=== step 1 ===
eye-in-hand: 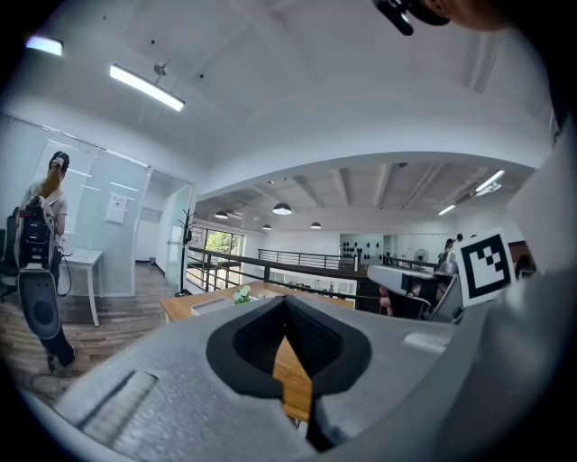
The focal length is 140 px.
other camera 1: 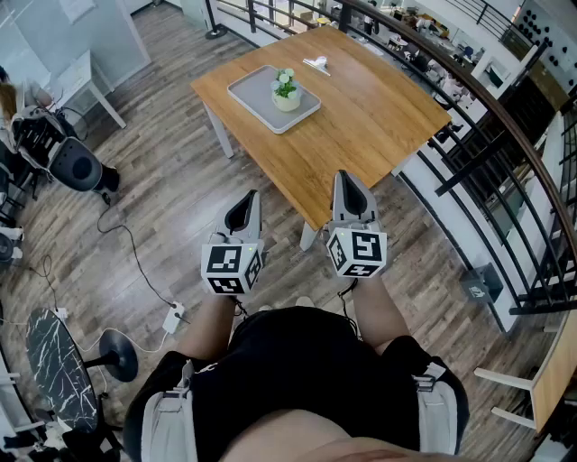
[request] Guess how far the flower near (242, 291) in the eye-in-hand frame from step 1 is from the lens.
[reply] 0.62 m
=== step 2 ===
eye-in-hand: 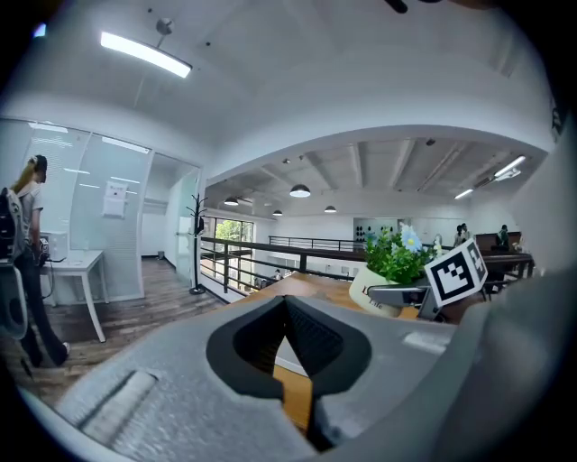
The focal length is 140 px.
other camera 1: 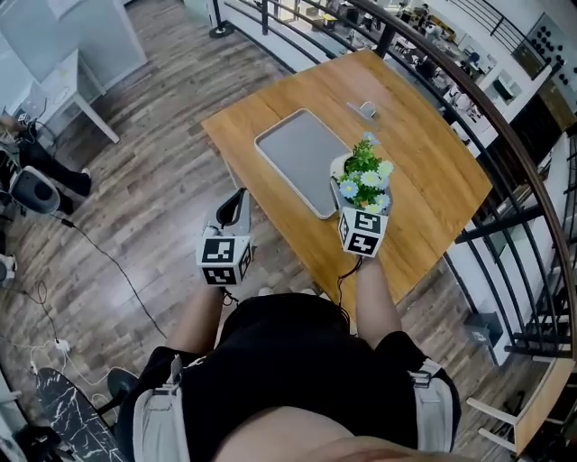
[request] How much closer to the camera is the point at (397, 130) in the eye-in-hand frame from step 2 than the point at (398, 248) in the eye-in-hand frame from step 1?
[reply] 5.29 m
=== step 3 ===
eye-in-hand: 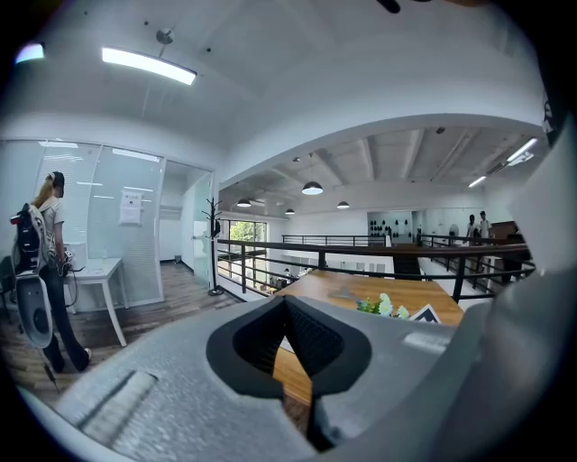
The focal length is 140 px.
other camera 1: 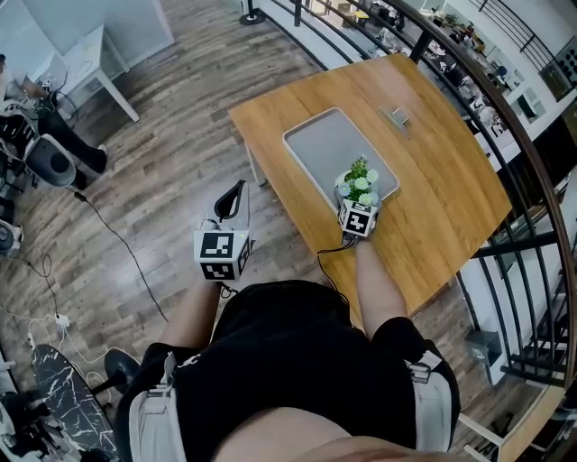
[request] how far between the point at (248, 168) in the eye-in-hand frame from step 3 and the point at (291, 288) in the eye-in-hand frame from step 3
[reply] 1.97 m
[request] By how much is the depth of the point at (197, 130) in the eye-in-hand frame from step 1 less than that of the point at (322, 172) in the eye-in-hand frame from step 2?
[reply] 2.59 m
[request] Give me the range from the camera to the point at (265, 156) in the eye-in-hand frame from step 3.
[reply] 1.85 m
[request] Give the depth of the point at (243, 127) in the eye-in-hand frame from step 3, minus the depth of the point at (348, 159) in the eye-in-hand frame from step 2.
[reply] -1.84 m
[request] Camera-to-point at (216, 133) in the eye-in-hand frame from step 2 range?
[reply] 2.48 m
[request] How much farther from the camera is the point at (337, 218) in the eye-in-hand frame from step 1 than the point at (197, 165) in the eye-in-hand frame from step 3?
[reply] 5.01 m
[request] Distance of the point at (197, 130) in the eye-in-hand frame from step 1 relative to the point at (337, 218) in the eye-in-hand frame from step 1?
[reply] 7.00 m
